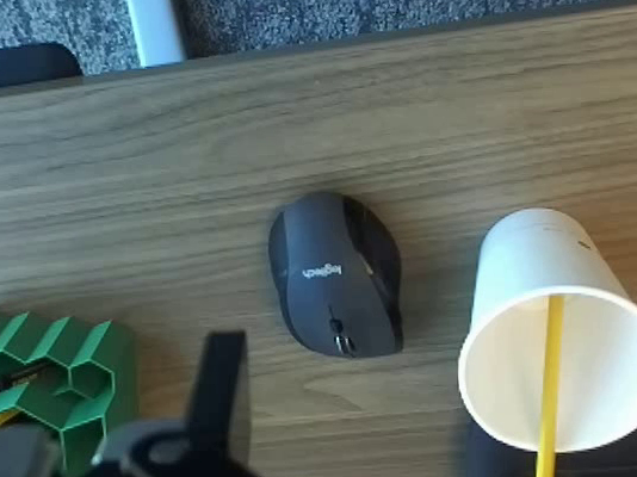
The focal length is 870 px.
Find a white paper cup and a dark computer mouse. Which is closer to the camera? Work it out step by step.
White paper cup: pixel (542, 259), depth ≈ 40.5 cm
Dark computer mouse: pixel (335, 261), depth ≈ 45.2 cm
Depths: 40.5 < 45.2
Closer to the camera: white paper cup
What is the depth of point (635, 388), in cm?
39.4
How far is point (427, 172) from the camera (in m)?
0.466
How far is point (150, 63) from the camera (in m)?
1.227
